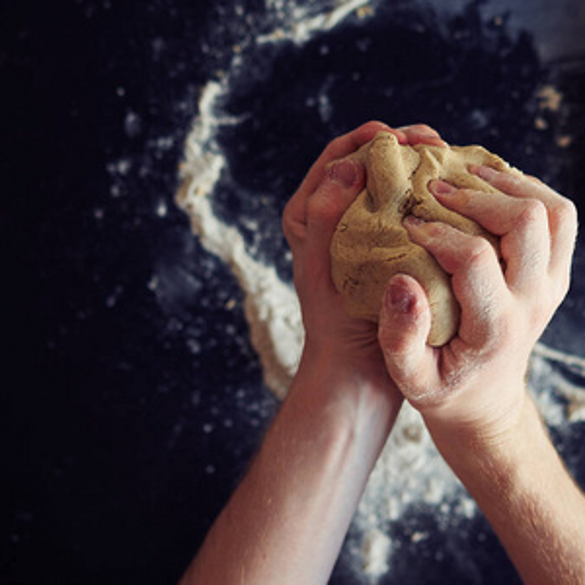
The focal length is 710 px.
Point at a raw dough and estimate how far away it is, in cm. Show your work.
Location: (387, 234)
Edges: (373, 320), (429, 147)
Apparent size = √((429 − 373)² + (320 − 147)²) = 182 px
Real size ≈ 11.0 cm
Distance = focal length × real size ÷ apparent size = 710 × 11.0 ÷ 182 = 42.9 cm
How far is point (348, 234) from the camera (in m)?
0.43
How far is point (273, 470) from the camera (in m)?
0.52
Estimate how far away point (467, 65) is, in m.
0.62
